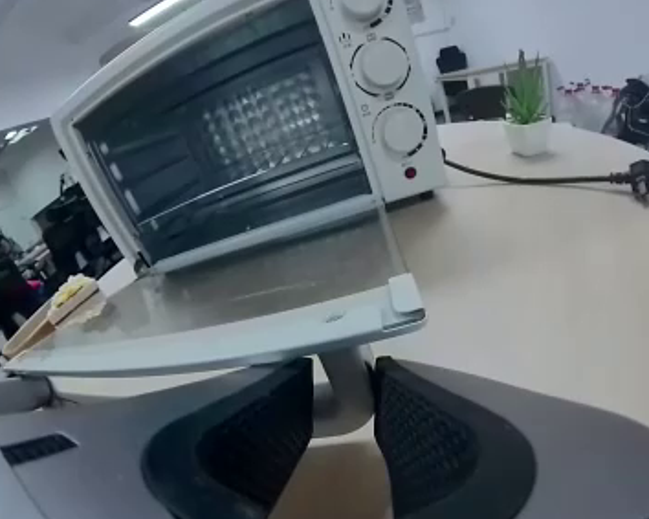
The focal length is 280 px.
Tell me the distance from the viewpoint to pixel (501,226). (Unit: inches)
8.4 in
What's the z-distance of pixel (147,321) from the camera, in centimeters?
29.4 cm
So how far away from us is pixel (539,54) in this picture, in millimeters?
1876 mm
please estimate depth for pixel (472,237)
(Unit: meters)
0.218 m
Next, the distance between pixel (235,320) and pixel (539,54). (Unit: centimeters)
350.0 cm
